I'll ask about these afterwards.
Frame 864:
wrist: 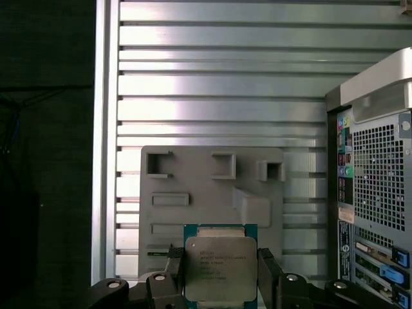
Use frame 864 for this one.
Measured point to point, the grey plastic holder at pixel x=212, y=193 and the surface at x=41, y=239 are 1174 mm apart.
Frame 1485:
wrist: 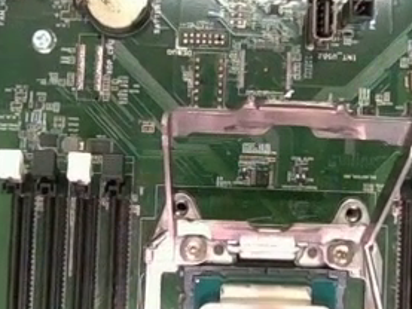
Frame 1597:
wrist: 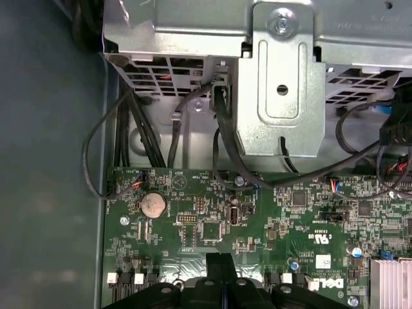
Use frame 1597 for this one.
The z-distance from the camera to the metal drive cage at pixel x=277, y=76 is 137 mm.
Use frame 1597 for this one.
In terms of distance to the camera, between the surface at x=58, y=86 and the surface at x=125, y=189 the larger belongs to the surface at x=125, y=189.
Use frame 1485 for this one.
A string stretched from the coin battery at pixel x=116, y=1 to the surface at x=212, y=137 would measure 52 mm.
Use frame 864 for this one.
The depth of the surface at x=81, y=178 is 1212 mm.
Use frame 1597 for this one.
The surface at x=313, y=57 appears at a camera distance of 141 mm.
